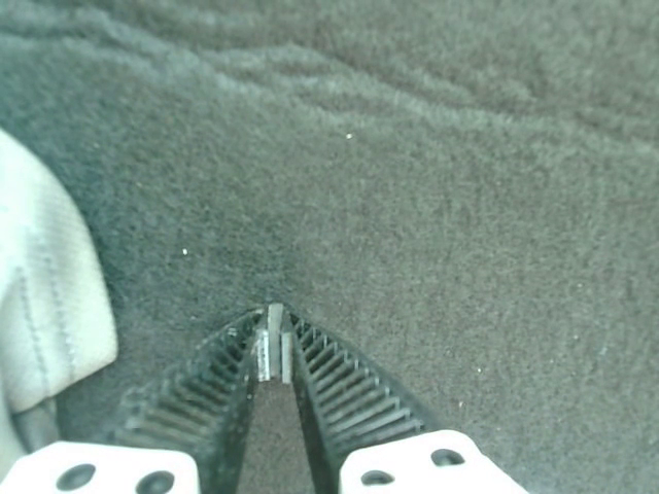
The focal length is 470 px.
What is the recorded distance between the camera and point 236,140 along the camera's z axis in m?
0.14

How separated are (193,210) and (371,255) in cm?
5.7

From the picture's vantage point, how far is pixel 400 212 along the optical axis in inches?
5.80

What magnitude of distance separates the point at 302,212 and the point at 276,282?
0.93 inches

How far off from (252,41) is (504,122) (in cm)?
8.0

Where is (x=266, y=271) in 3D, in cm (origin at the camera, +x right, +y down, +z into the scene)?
(-1.6, 1.0, 14.6)

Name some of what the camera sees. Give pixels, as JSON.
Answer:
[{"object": "pale stitched cloth hem", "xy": [41, 298]}]

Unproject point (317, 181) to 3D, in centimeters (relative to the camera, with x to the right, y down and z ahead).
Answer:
(0.0, -1.8, 14.3)

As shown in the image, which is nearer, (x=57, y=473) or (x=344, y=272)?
(x=57, y=473)

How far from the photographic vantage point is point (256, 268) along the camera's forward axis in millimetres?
146

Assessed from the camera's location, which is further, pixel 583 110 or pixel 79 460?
pixel 583 110

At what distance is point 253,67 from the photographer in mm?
137

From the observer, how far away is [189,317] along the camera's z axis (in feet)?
0.48

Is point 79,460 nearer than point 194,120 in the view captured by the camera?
Yes

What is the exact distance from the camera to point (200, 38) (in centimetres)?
13.3

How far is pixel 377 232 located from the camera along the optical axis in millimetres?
148

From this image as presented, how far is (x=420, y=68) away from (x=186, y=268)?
9.3 cm

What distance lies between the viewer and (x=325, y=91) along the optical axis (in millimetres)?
140
